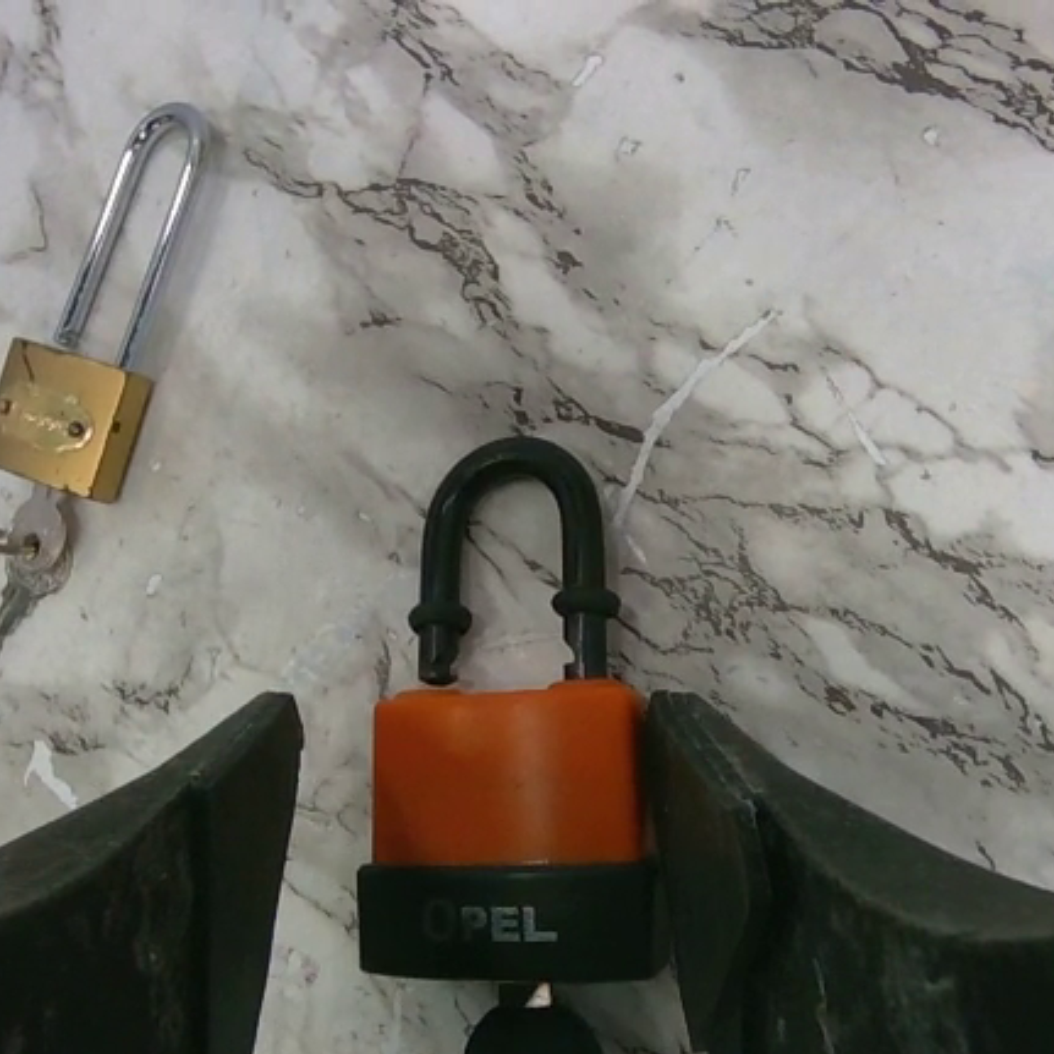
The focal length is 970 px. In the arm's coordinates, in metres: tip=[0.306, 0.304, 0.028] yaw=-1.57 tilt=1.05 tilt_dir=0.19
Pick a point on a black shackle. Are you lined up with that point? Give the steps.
Black shackle: pixel (517, 458)
Where the gripper would land if it went straight down: (474, 709)
Gap right in the image ≈ 0.005 m
Gap up in the image ≈ 0.041 m
Image right, in the arm's axes = (cos(yaw), sin(yaw)) = (cos(-1.57), sin(-1.57)) = (0.001, -1.000)
Image up, in the arm's axes = (-sin(yaw), cos(yaw)) = (1.000, 0.001)
Move = gap right * image right + gap up * image up = 0.005 * (0.001, -1.000) + 0.041 * (1.000, 0.001) = (0.041, -0.005) m
Goal = tip + move = (0.306, 0.304) + (0.041, -0.005) = (0.347, 0.299) m
Distance to move = sqrt(0.041^2 + (-0.005)^2) = 0.041 m
Lined up (within 0.02 m)? 0.041 >= 0.02, so no
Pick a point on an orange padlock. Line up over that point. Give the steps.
Orange padlock: pixel (509, 874)
Where the gripper would land if it went straight down: (474, 709)
Gap right in the image ≈ 0.009 m
Gap up in the image ≈ -0.023 m
Image right, in the arm's axes = (cos(yaw), sin(yaw)) = (cos(-1.57), sin(-1.57)) = (0.001, -1.000)
Image up, in the arm's axes = (-sin(yaw), cos(yaw)) = (1.000, 0.001)
Move = gap right * image right + gap up * image up = 0.009 * (0.001, -1.000) + (-0.023) * (1.000, 0.001) = (-0.023, -0.009) m
Goal = tip + move = (0.306, 0.304) + (-0.023, -0.009) = (0.283, 0.295) m
Distance to move = sqrt((-0.023)^2 + (-0.009)^2) = 0.025 m
Lined up to begin with (within 0.02 m)? 0.025 >= 0.02, so no
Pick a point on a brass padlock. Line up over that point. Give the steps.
Brass padlock: pixel (64, 416)
Where the gripper would land if it went straight down: (474, 709)
Gap right in the image ≈ -0.083 m
Gap up in the image ≈ 0.056 m
Image right, in the arm's axes = (cos(yaw), sin(yaw)) = (cos(-1.57), sin(-1.57)) = (0.001, -1.000)
Image up, in the arm's axes = (-sin(yaw), cos(yaw)) = (1.000, 0.001)
Move = gap right * image right + gap up * image up = -0.083 * (0.001, -1.000) + 0.056 * (1.000, 0.001) = (0.056, 0.083) m
Goal = tip + move = (0.306, 0.304) + (0.056, 0.083) = (0.362, 0.387) m
Distance to move = sqrt(0.056^2 + 0.083^2) = 0.100 m
Lined up to begin with (within 0.02 m)? 0.100 >= 0.02, so no
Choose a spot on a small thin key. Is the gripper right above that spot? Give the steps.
Small thin key: pixel (33, 580)
Where the gripper would land if it went straight down: (474, 709)
Gap right in the image ≈ -0.100 m
Gap up in the image ≈ 0.027 m
Image right, in the arm's axes = (cos(yaw), sin(yaw)) = (cos(-1.57), sin(-1.57)) = (0.001, -1.000)
Image up, in the arm's axes = (-sin(yaw), cos(yaw)) = (1.000, 0.001)
Move = gap right * image right + gap up * image up = -0.100 * (0.001, -1.000) + 0.027 * (1.000, 0.001) = (0.027, 0.100) m
Goal = tip + move = (0.306, 0.304) + (0.027, 0.100) = (0.333, 0.404) m
Distance to move = sqrt(0.027^2 + 0.100^2) = 0.104 m
Lined up (within 0.02 m)? 0.104 >= 0.02, so no
